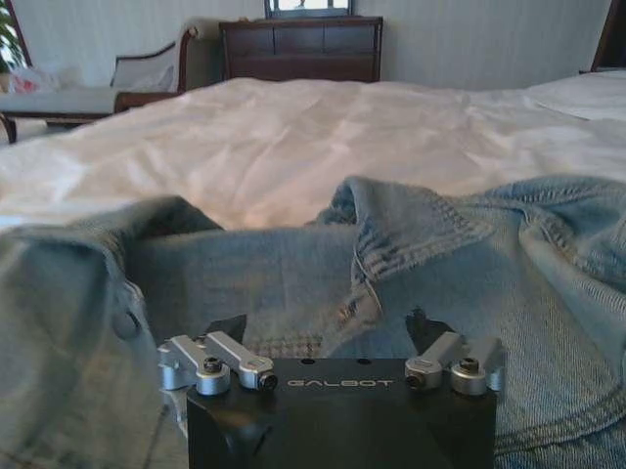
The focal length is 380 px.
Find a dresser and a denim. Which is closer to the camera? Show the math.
Dresser: pixel (337, 49), depth ~ 267.7 cm
Denim: pixel (518, 263), depth ~ 23.7 cm
Depths: 23.7 < 267.7
Closer: denim
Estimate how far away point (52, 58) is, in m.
3.563
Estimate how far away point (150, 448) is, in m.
0.186
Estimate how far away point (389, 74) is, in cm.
313.1
